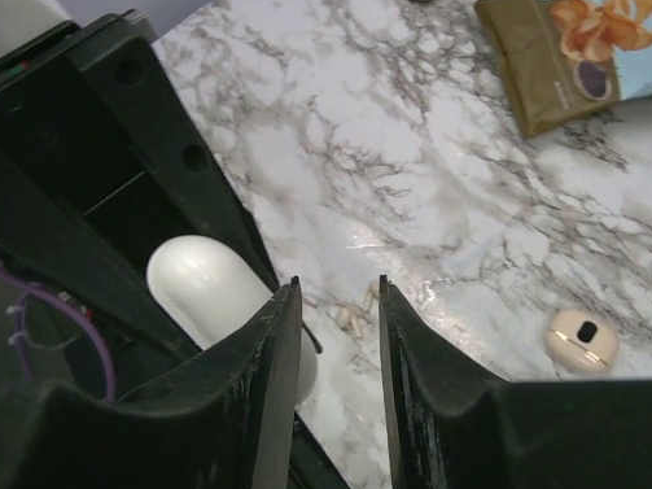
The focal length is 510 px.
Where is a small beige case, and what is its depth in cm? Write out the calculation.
Position in the image: (582, 343)
Opposite edges: (566, 368), (596, 319)
Apparent size = √((596 − 566)² + (368 − 319)²) = 57 px
Real size ≈ 4.6 cm
Depth = focal length × real size ÷ apparent size = 510 × 4.6 ÷ 57 = 41.2 cm
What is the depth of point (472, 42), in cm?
57.6
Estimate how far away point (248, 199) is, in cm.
55.3
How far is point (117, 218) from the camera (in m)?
0.179
